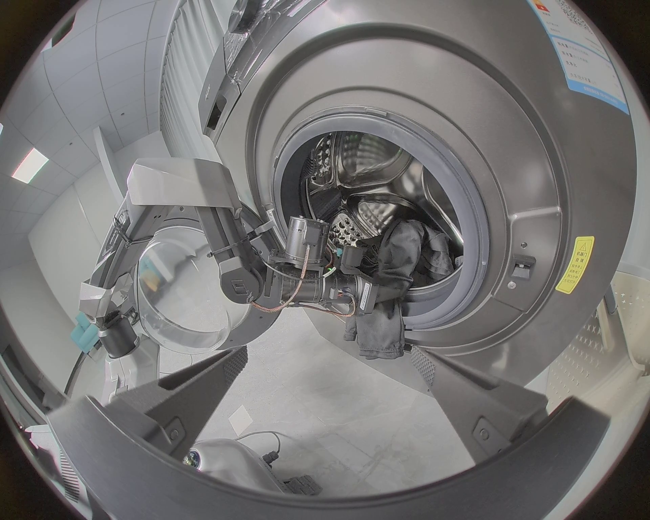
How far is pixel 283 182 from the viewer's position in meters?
0.255

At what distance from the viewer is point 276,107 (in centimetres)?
16.8

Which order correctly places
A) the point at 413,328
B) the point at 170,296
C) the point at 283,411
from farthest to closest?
the point at 283,411 > the point at 170,296 > the point at 413,328

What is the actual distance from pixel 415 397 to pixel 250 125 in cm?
70.4

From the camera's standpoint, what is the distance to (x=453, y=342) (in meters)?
0.203

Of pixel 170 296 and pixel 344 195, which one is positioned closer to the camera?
pixel 170 296

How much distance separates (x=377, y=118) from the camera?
0.115 meters

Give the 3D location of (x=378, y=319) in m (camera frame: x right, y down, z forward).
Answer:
(0.085, 0.097, 0.270)

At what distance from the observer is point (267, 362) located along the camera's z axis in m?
0.651

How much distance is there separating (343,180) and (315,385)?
26.52 inches

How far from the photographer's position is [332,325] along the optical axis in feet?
1.574

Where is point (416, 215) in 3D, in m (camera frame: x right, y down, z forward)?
(0.235, -0.116, 0.419)

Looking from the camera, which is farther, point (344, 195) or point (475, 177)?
point (344, 195)

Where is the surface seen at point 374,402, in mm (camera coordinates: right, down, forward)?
(139, 411, 408)

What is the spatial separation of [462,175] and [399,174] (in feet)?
1.077

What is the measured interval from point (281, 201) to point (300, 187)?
0.050m

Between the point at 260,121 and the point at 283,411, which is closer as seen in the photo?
the point at 260,121

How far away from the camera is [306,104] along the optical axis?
146 millimetres

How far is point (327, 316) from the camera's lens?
466 millimetres

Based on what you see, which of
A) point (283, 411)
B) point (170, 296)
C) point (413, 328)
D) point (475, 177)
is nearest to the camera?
point (475, 177)

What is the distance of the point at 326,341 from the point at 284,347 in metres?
0.192

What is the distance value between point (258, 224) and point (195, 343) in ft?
1.158

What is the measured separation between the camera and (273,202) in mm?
301
